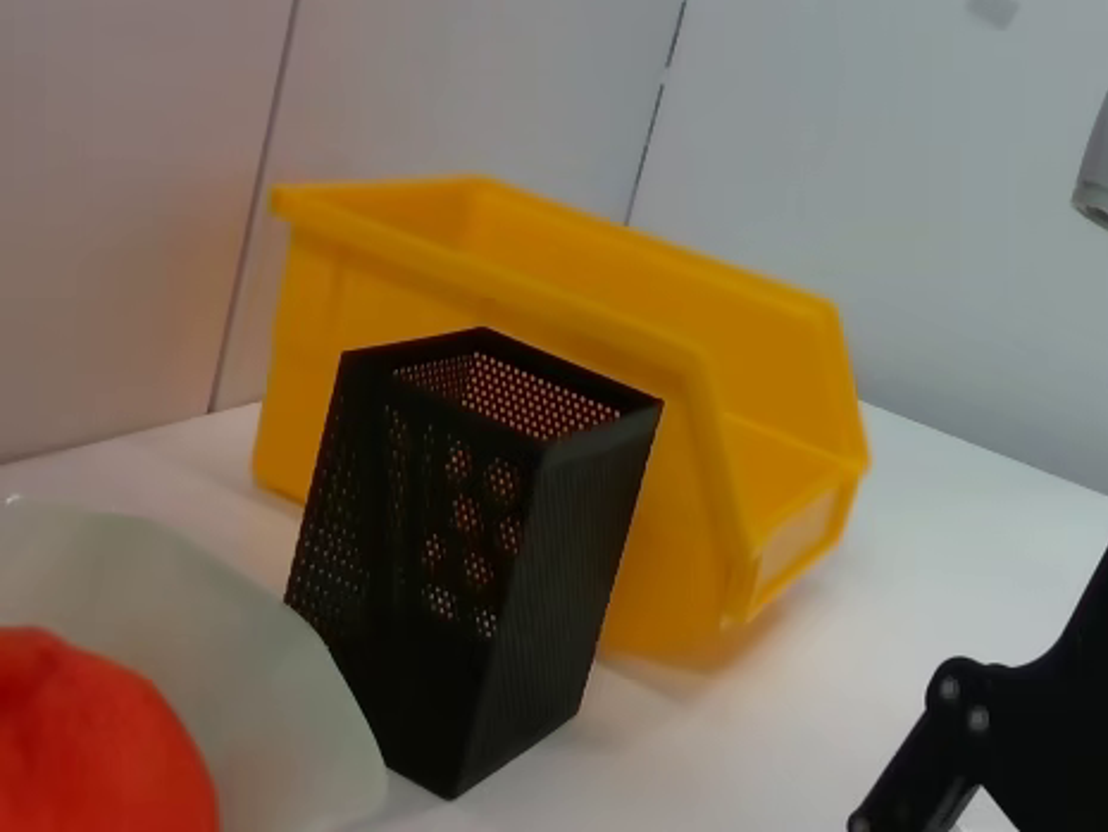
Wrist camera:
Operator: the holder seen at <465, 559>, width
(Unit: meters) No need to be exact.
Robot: 0.10
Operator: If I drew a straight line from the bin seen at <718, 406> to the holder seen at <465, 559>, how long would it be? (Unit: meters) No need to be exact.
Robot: 0.12
